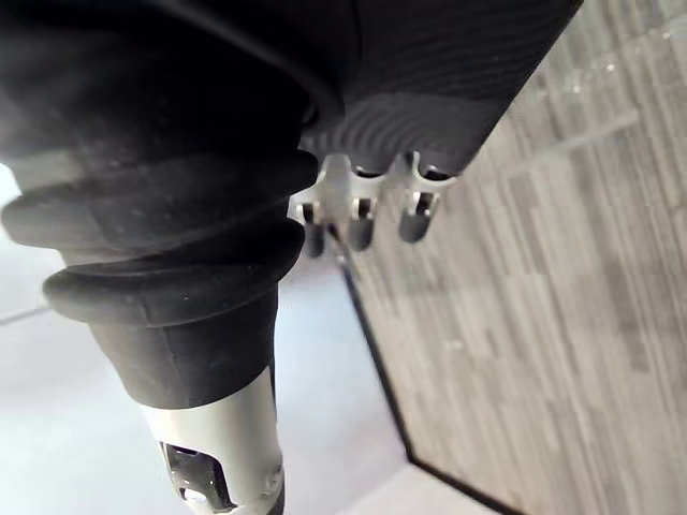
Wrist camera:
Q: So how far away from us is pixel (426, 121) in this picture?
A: Roughly 7.7 cm.
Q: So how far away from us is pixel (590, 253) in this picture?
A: Roughly 66.9 cm.
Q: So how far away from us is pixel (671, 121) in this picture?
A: Roughly 49.5 cm.
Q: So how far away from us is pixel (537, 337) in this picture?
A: Roughly 85.7 cm.
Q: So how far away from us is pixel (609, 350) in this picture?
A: Roughly 71.5 cm.
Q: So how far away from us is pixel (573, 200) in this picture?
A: Roughly 65.8 cm.
